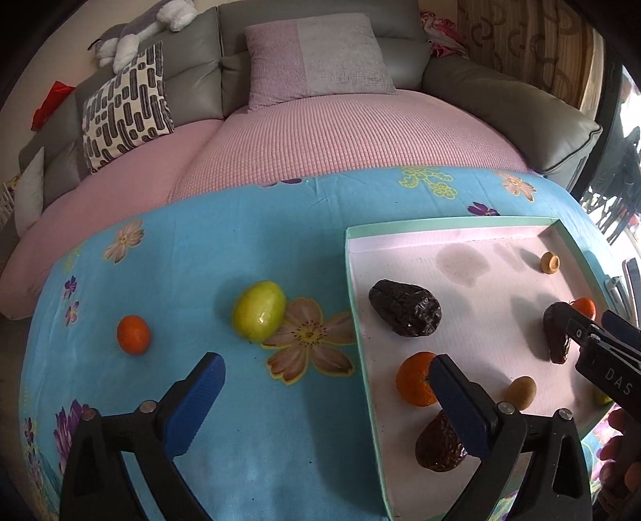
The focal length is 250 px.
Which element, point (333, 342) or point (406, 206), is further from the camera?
point (406, 206)

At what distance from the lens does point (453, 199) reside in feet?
0.859

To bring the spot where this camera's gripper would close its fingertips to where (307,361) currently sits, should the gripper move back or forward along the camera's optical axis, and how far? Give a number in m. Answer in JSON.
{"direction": "forward", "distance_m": 0.048}

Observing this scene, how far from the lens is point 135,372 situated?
17.4cm

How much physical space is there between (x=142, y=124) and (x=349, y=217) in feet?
2.476

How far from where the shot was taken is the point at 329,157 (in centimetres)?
34.2

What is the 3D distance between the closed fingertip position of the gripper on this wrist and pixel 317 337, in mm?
59

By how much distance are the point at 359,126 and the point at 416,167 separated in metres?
0.157

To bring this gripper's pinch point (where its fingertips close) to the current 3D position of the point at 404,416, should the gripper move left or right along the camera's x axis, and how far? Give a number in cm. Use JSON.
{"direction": "right", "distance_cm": 5.6}

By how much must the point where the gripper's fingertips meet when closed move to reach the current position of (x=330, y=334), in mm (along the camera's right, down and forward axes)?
(5, 6, 58)

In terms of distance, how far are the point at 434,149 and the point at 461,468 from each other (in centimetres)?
43.2

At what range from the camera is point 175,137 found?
0.532m

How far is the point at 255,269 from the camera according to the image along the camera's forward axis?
0.748 ft

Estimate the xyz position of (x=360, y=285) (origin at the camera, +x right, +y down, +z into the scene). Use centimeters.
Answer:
(3.0, 0.3, 20.5)

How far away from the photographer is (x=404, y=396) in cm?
14.0

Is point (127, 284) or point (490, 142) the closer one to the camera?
point (127, 284)

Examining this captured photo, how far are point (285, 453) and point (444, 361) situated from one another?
0.407 feet

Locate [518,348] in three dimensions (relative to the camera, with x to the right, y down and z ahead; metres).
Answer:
(0.167, 0.056, 0.158)

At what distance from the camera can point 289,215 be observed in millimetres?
263

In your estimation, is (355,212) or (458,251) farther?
(355,212)

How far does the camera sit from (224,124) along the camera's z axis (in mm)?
550

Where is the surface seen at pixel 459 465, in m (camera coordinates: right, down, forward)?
(0.095, 0.129, 0.118)

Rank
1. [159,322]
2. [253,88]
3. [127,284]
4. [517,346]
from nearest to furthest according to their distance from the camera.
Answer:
[517,346] → [159,322] → [127,284] → [253,88]

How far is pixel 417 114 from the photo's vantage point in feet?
1.342

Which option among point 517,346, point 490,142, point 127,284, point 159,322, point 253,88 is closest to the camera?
point 517,346

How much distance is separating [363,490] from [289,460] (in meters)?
0.055

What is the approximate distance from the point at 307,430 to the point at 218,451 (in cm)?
7.2
